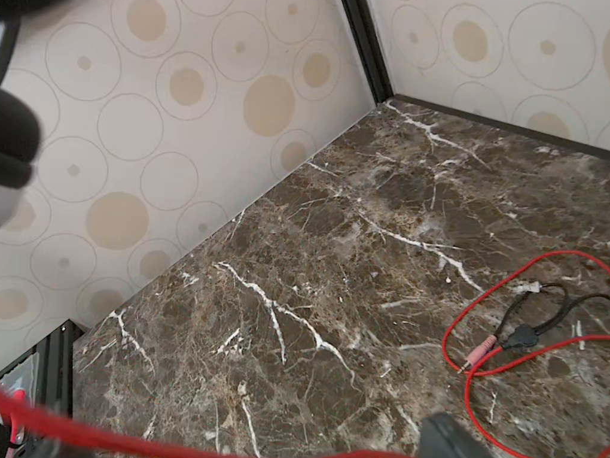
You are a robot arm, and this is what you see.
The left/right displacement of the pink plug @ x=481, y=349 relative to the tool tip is 20.8 centimetres to the right.
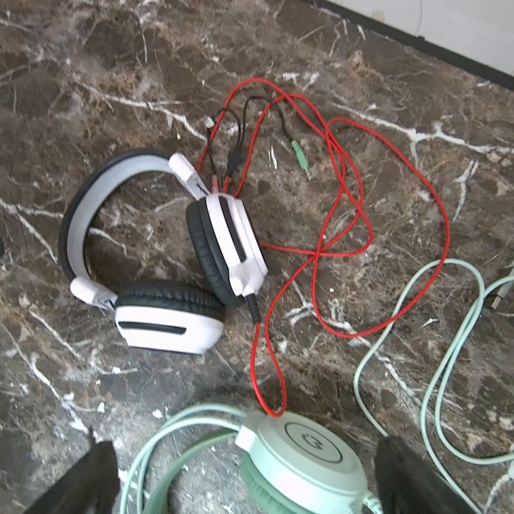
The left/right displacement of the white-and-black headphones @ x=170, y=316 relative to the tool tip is 6.0 centimetres to the left.
